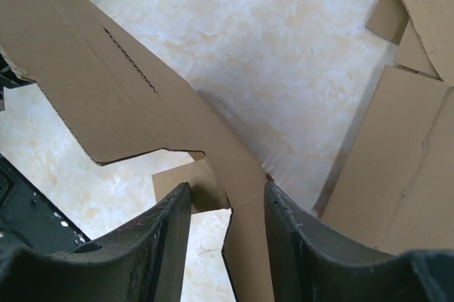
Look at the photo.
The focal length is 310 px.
<question>Would the tool's pointing direction hit within 4 cm of the cardboard at pixel (131, 108)?</question>
<answer>no</answer>
<question>How much farther forward along the approach axis is the cardboard at pixel (131, 108) than the fingertips in cm? Leave out the unit.</question>
<answer>1.1</answer>
